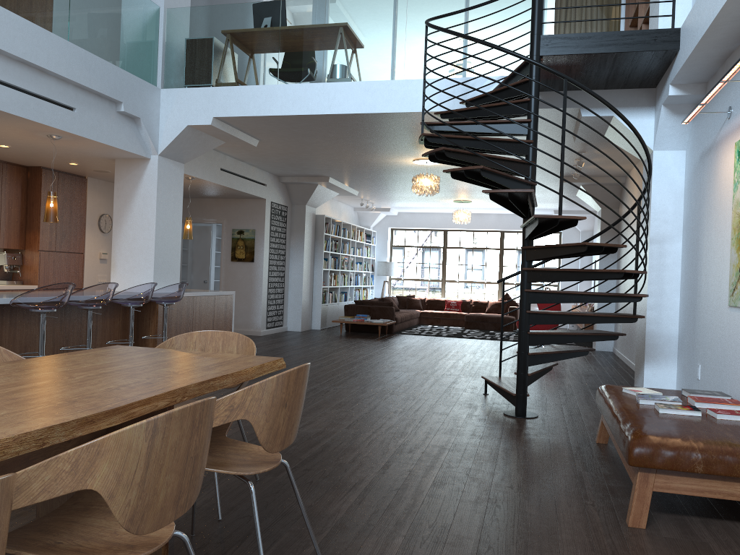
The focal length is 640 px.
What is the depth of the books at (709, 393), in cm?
427.8
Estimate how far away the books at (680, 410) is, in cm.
374.7
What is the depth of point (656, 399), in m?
3.998
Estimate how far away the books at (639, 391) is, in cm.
434.0
